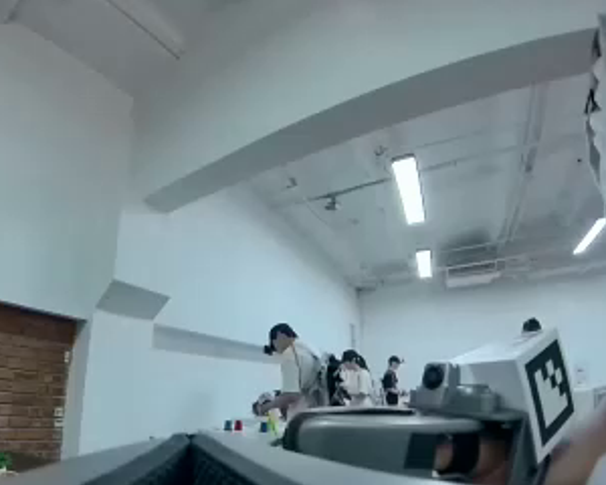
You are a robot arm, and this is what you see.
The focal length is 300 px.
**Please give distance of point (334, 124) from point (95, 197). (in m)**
1.28 m

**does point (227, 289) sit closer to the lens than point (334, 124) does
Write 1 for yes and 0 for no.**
0

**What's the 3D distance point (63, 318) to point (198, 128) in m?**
1.24 m

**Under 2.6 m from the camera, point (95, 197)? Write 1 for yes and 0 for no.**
1

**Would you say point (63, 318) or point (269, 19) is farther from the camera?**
Point (269, 19)

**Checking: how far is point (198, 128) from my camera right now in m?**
1.48 m

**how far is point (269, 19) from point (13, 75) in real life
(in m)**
1.42 m

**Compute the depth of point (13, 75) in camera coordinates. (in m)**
1.06 m

